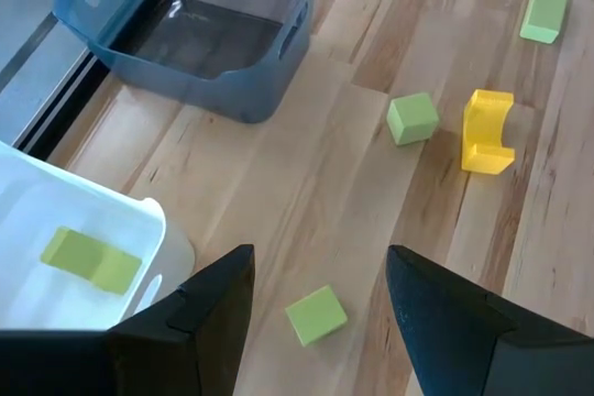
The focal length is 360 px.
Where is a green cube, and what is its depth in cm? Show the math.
Position in the image: (315, 315)
Opposite edges: (293, 328), (339, 302)
Apparent size = sqrt((339 - 293)**2 + (328 - 302)**2) = 53 px
True size ~ 3.7 cm
Distance = focal length * true size / apparent size = 360 * 3.7 / 53 = 25.1 cm
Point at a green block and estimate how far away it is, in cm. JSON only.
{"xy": [92, 261], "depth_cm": 27.7}
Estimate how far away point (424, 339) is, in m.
0.084
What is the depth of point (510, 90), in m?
0.323
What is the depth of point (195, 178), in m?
0.316
